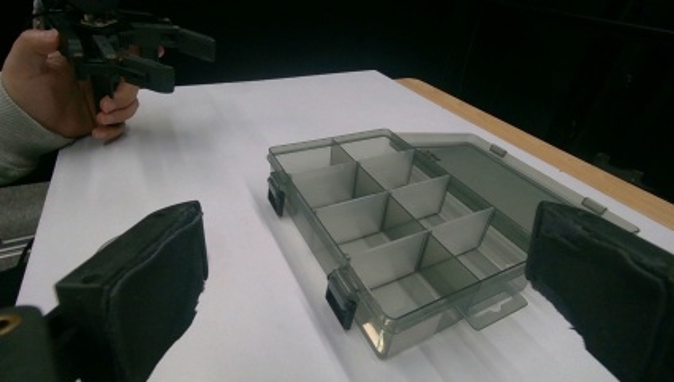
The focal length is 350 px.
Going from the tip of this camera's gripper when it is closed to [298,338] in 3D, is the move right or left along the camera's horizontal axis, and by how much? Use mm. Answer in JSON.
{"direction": "left", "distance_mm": 32}

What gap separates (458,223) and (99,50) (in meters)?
0.322

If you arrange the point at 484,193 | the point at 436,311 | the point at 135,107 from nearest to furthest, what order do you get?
the point at 436,311, the point at 484,193, the point at 135,107

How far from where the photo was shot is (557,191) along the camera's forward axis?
347 mm

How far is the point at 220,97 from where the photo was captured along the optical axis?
1.646 feet

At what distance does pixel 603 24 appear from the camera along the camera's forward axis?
93.6cm

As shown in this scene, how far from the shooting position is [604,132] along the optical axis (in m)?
1.255

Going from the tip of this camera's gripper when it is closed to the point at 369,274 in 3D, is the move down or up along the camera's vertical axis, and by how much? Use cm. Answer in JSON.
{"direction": "down", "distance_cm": 4.9}

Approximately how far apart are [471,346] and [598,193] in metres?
0.262

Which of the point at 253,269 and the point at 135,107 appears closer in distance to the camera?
the point at 253,269

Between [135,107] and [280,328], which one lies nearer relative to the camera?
[280,328]

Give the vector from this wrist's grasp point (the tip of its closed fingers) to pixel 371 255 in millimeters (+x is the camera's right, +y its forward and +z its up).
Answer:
(13, 103, -34)

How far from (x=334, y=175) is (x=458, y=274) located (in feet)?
0.427

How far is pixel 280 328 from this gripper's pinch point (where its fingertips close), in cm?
13.4

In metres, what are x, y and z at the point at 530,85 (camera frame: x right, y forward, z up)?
(0.746, 1.324, 0.407)

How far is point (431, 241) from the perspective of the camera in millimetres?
230

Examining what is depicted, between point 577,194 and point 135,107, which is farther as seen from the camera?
point 135,107

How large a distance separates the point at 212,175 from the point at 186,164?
0.035 metres

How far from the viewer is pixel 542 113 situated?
134.6 centimetres

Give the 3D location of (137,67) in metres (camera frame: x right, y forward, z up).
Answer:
(-0.162, 0.280, 0.100)

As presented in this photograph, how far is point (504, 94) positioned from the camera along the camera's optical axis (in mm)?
1394

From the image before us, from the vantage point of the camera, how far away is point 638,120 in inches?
46.28

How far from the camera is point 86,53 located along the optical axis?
11.64 inches

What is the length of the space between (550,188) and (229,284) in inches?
12.63

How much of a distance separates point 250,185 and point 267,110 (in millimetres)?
182

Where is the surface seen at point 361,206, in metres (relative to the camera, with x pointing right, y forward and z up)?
(0.019, 0.260, -0.012)

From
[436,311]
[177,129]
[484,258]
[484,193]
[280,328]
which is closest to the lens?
[436,311]
